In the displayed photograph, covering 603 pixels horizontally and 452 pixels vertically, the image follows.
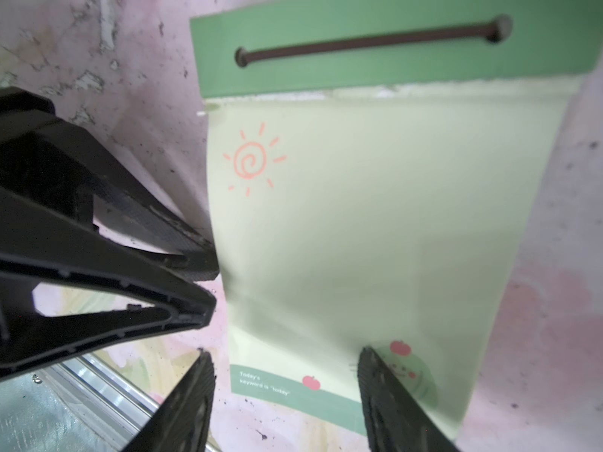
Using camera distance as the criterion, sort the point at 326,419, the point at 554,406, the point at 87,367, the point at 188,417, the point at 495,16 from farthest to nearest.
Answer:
the point at 87,367 > the point at 326,419 > the point at 554,406 > the point at 188,417 > the point at 495,16

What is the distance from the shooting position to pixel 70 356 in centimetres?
8.2

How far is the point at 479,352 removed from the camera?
82 mm

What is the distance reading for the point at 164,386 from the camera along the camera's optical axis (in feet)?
0.550

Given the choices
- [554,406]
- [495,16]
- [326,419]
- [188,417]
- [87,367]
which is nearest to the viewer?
[495,16]

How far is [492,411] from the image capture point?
0.328 ft

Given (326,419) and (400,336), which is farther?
(326,419)

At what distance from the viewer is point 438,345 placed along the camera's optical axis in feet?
0.277

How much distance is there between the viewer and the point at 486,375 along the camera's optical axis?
3.76 inches

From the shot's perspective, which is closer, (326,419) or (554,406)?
(554,406)

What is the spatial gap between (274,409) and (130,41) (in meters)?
0.173

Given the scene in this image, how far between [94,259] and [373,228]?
0.081 meters

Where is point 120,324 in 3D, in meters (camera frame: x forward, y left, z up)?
(0.085, 0.064, -0.033)

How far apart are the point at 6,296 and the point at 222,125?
0.266 feet

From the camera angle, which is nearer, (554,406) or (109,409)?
(554,406)

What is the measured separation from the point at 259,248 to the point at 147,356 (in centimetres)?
13.4

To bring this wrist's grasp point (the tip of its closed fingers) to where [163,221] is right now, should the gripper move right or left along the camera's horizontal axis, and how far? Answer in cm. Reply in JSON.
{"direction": "left", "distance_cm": 4.9}

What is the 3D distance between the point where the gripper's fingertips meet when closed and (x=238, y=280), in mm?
35

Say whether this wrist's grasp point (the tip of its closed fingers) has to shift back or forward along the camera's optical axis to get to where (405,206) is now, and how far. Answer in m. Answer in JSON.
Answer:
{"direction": "back", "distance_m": 0.022}

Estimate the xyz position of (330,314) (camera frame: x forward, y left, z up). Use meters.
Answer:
(0.092, -0.010, -0.029)

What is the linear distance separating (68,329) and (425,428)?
11.3 centimetres

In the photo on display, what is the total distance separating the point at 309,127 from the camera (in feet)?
0.233

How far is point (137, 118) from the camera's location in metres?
0.100

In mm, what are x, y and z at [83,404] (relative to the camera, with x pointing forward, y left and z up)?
(210, 191, -146)

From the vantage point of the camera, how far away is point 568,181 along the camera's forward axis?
70 mm

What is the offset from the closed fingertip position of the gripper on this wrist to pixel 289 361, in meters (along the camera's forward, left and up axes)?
(0.012, -0.001, -0.004)

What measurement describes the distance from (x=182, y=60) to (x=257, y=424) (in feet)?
0.579
